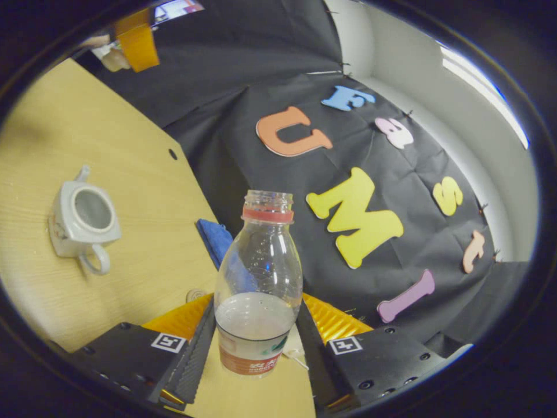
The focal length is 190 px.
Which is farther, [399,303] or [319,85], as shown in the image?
[319,85]

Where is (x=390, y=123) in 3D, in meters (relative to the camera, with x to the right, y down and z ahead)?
(0.713, -0.599, 0.889)

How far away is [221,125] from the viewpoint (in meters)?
0.87

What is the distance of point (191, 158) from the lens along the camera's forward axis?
83.3 centimetres

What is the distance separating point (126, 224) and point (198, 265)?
0.20m

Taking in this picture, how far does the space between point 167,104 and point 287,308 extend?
110.0 centimetres

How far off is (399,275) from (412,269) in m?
0.08

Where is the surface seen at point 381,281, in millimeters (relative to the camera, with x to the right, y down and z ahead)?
(413, 316, 596)

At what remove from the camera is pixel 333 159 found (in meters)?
0.80

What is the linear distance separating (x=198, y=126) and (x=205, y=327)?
1.10 metres

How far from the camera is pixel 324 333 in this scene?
82 millimetres

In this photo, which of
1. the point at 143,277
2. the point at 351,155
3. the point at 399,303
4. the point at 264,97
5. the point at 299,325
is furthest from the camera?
the point at 264,97

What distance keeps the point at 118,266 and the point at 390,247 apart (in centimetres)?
83.1

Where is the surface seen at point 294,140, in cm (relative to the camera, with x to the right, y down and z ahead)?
(8.2, -37.3, 83.5)

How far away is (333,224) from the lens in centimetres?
69.0

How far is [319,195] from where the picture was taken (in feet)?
2.41

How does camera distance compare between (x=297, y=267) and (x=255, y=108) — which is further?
(x=255, y=108)

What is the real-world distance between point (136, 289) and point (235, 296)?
199mm

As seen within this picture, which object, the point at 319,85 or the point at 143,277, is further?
the point at 319,85

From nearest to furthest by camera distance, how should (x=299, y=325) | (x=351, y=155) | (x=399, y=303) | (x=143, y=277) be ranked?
(x=299, y=325)
(x=143, y=277)
(x=399, y=303)
(x=351, y=155)

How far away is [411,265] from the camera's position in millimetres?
606

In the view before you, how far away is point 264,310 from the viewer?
0.328ft

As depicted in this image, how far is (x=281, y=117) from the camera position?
887 mm
